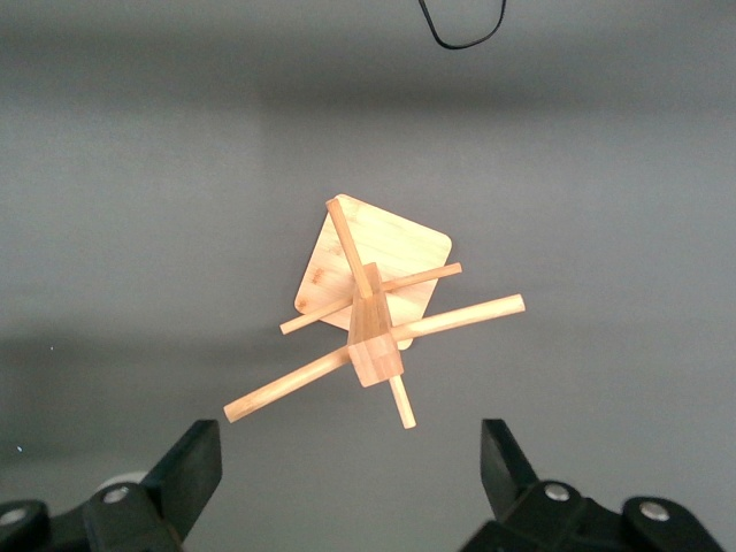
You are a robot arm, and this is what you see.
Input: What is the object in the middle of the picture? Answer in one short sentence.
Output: It is a wooden rack with pegs sticking out of a post on a square base.
Input: If I drew a straight line from the wooden rack at <370, 312> to point <500, 104>, how long would it be?
Output: about 0.394 m
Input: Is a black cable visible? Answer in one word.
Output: Yes
Input: Estimate depth: point <496, 50>.
Output: about 0.547 m
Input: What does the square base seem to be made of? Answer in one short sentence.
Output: It seems to be made of light-coloured wood.
Input: Which is nearer to the camera, would you say: point <424, 166> or the wooden rack at <370, 312>?
Output: the wooden rack at <370, 312>
